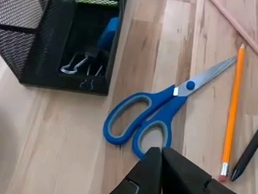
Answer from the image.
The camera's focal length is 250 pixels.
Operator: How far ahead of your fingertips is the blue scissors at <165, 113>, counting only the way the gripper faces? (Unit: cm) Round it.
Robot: 16 centimeters.
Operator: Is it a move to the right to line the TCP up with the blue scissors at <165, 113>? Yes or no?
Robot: Yes.
